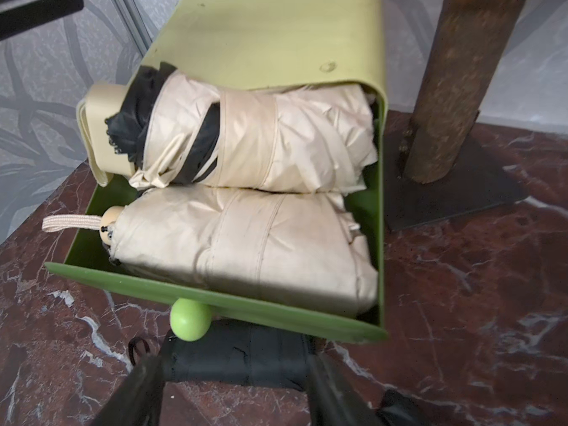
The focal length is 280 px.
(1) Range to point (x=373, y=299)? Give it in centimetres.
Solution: 14.1
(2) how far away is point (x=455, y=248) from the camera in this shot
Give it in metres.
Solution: 0.344
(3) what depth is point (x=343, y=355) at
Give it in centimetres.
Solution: 29.6
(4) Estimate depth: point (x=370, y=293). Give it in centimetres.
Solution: 14.0
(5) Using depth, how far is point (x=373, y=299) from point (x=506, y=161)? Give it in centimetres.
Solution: 35.2
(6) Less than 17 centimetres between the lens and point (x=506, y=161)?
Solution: no
